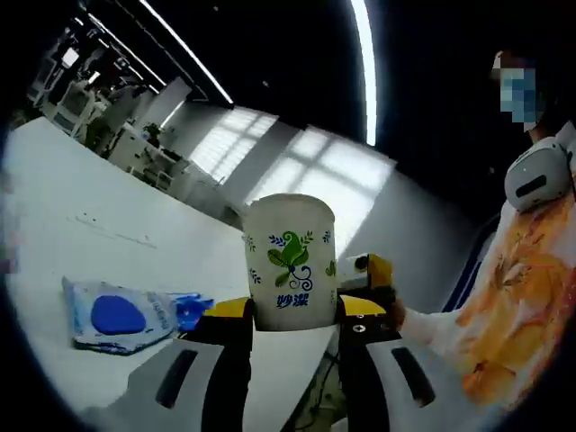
Ignore everything else; how wide is the paper cup near 289,227 (m)?
Answer:
The paper cup near 289,227: about 0.049 m.
